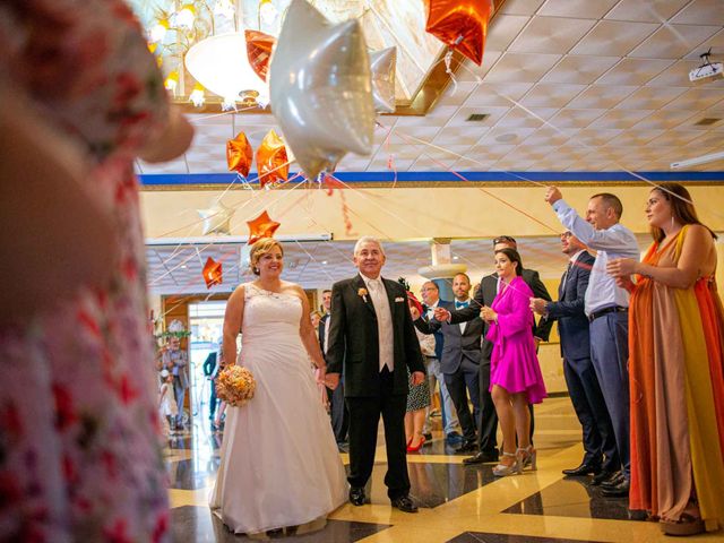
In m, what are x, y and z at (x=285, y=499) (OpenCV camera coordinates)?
(-0.36, 1.08, 3.06)

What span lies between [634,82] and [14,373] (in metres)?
7.47

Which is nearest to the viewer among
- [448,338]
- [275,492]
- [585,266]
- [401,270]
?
[275,492]

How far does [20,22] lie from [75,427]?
1.00 feet

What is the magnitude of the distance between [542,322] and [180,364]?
7.97 m

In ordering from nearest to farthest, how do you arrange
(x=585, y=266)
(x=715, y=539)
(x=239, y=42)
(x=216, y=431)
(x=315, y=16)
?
1. (x=315, y=16)
2. (x=715, y=539)
3. (x=585, y=266)
4. (x=239, y=42)
5. (x=216, y=431)

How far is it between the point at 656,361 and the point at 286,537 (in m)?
1.78

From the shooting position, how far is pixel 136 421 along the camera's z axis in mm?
589

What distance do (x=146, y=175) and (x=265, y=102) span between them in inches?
183

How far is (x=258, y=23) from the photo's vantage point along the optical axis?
6.33 meters

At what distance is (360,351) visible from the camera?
11.5ft

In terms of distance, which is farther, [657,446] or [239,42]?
[239,42]

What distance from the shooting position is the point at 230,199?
9148mm

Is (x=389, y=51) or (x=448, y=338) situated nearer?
(x=389, y=51)

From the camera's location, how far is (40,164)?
0.37m

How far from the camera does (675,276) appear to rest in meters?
2.61

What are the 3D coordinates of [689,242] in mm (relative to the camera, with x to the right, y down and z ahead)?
(1343, -118, 2637)

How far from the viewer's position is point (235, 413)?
330 cm

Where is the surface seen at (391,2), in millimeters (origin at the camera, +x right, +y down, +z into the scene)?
(276, -2477, 5926)

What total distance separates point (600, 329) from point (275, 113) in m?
2.40

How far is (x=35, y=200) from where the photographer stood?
0.37 metres

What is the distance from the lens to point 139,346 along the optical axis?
0.64 m
